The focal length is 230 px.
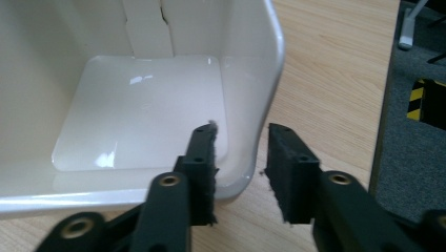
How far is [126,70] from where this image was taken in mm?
225

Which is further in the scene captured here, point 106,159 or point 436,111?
point 436,111

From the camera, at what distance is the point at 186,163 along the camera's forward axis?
0.072 metres

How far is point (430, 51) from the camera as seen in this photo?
1.406 metres

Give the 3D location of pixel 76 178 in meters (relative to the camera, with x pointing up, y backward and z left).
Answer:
(-0.038, -0.162, 0.104)

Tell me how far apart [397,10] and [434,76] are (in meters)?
1.351

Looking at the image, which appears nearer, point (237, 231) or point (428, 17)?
point (237, 231)

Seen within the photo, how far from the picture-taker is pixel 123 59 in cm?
23.4

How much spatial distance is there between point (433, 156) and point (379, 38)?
1.017 meters

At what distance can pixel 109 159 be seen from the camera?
17.7 centimetres

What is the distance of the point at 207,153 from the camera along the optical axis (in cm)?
7.8

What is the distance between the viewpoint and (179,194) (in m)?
0.062

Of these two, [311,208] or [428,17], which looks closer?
[311,208]

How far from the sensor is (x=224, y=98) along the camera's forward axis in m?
0.206

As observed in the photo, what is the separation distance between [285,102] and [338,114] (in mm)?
47

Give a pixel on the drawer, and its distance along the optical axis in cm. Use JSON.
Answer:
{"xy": [142, 110], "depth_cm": 20.1}

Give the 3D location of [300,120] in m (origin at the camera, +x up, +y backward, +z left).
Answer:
(0.005, -0.198, -0.067)

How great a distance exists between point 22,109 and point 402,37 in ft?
6.176
